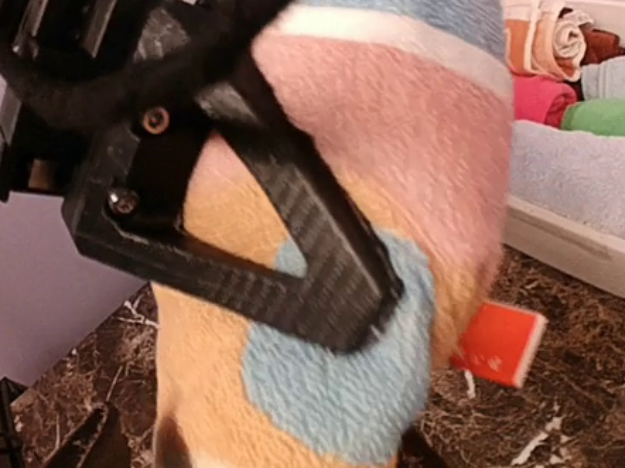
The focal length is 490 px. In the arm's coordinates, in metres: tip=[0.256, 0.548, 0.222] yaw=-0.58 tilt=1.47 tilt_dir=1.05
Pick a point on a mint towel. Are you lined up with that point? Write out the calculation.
Mint towel: pixel (601, 119)
Where the gripper would land if lowered straight down: (243, 426)
Offset right in the image ≈ 0.221 m
Offset up in the image ≈ 0.214 m
Image right, in the arm's axes = (cos(yaw), sin(yaw)) = (cos(-0.58), sin(-0.58)) = (0.836, -0.548)
Image up, in the arm's axes = (-sin(yaw), cos(yaw)) = (0.548, 0.836)
Move = offset right × image right + offset up × image up = 0.221 × (0.836, -0.548) + 0.214 × (0.548, 0.836) = (0.302, 0.058) m
New position = tip + move = (0.256, 0.548) + (0.302, 0.058) = (0.558, 0.606) m
Distance to move = √(0.302² + 0.058²) = 0.308 m
Lined up (within 0.02 m)? 0.308 ≥ 0.02, so no
